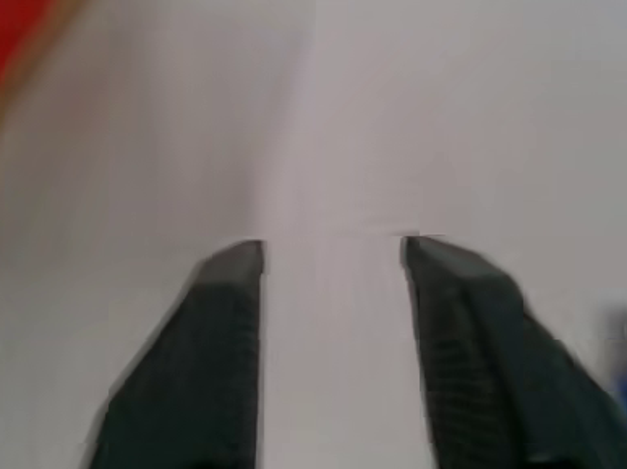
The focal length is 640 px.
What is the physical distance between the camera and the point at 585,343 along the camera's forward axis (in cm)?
19.8

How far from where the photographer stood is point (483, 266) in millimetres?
82

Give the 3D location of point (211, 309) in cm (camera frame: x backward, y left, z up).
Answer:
(-7.4, 1.2, -0.9)

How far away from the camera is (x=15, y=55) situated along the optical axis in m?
0.195

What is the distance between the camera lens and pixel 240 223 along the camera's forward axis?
204mm

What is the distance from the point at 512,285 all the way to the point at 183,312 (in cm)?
3.9

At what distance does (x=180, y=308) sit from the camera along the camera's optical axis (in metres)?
0.075

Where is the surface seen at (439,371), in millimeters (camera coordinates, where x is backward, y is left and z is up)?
(-80, -16, -17)

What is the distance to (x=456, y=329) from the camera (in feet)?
0.238

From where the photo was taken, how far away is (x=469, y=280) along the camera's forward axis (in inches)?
3.02

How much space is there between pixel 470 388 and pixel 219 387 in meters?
0.026

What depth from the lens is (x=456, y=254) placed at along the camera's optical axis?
0.087m

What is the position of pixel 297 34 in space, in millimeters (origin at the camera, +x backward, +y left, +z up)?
(-253, 7, 81)

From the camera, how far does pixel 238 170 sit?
21.8cm

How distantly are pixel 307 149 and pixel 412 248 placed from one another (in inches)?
5.42
